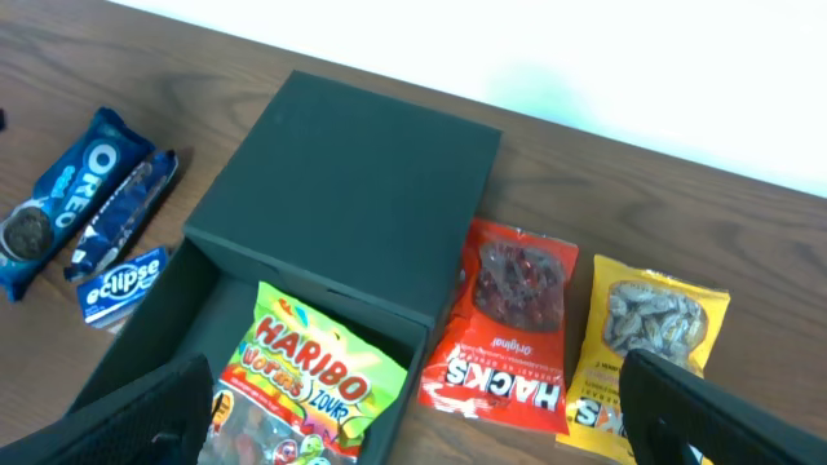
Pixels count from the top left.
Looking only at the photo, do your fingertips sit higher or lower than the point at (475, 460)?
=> In the photo, the fingertips appear higher than the point at (475, 460).
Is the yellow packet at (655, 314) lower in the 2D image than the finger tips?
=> No.
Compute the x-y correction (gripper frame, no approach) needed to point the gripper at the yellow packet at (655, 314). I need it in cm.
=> It's 20.3 centimeters to the right and 13.6 centimeters down in the gripper's frame.
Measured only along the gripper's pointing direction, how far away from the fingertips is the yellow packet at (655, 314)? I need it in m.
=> Approximately 0.215 meters.
